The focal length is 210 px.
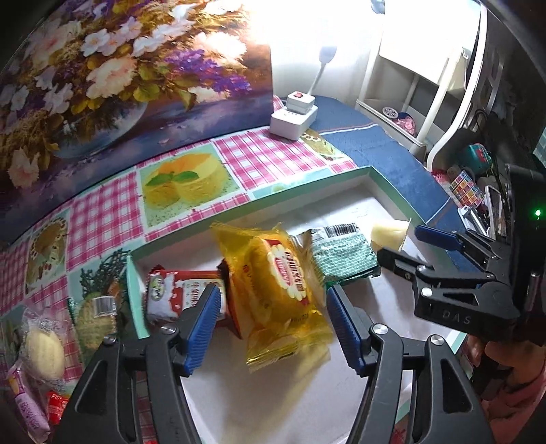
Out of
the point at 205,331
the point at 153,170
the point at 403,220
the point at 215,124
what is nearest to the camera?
the point at 205,331

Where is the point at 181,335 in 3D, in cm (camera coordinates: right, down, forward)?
(-3.5, 3.9, 6.9)

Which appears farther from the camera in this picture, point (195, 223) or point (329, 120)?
point (329, 120)

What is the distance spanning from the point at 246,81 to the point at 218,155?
0.130 meters

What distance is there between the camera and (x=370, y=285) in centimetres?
18.3

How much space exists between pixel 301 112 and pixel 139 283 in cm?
32.4

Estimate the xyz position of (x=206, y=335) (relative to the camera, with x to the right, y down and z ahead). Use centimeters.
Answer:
(-2.9, 4.5, 8.2)

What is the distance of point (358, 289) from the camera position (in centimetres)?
18.0

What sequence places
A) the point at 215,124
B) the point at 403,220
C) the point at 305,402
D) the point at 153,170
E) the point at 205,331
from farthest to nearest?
the point at 215,124 → the point at 153,170 → the point at 403,220 → the point at 305,402 → the point at 205,331

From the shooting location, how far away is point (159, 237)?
0.160 m

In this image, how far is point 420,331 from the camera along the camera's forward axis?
6.19 inches

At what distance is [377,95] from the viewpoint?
19.61 inches

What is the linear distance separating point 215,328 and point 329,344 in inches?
3.71

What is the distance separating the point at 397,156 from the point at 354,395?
1.229 feet

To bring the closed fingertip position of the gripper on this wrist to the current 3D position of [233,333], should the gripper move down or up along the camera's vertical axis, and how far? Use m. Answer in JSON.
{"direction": "down", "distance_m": 0.038}

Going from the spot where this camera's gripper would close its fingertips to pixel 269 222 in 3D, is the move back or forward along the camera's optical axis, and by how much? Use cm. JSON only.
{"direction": "forward", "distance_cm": 8.1}

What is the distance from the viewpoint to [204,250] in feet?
0.619

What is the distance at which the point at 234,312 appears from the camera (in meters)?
0.137

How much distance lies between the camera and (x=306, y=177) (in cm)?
25.3

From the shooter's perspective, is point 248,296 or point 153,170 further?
point 153,170

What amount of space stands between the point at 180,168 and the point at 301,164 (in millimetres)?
163

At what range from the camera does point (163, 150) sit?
10.39 inches

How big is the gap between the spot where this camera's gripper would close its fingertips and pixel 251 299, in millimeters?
16

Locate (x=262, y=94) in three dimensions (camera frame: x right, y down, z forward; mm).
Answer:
(-15, -225, 281)

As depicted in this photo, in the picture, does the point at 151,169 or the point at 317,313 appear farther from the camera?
the point at 151,169

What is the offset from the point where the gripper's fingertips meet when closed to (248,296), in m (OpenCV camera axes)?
(-0.016, 0.007, 0.006)

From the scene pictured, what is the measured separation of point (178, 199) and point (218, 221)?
7.7 centimetres
